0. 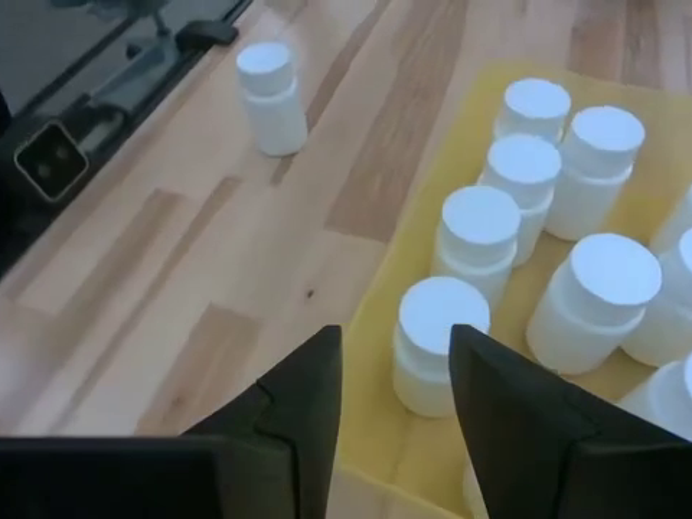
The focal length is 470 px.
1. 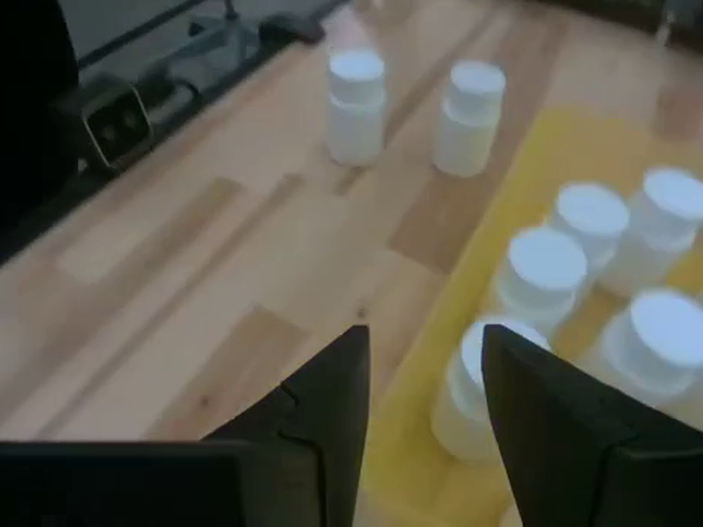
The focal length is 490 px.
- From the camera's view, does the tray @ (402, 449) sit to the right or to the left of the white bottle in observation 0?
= right
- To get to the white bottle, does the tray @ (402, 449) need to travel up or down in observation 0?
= up
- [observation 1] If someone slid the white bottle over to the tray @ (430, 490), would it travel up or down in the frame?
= down
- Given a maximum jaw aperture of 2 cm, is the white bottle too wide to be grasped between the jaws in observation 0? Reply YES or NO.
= YES
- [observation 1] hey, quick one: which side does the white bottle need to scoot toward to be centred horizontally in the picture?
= left
